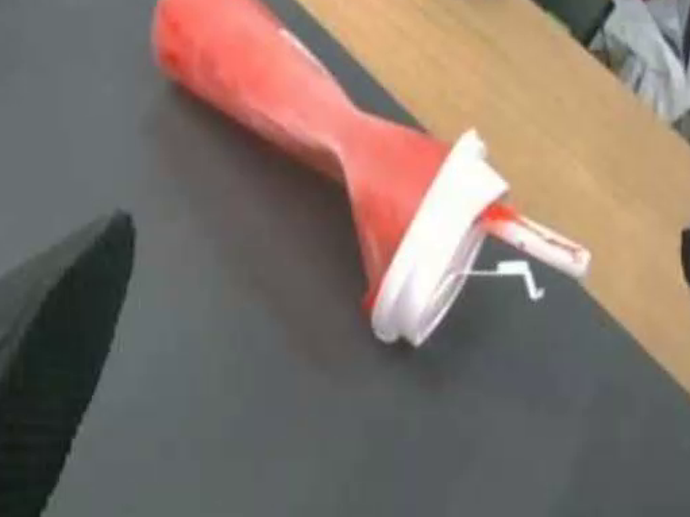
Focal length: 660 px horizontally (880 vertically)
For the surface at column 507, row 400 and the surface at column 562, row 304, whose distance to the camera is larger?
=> surface at column 562, row 304
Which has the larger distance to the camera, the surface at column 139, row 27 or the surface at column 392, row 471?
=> surface at column 139, row 27
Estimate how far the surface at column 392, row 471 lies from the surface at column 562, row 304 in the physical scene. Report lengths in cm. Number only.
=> 17.0
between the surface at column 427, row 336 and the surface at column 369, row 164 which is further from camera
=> surface at column 427, row 336
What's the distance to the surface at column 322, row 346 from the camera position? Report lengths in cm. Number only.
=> 33.1
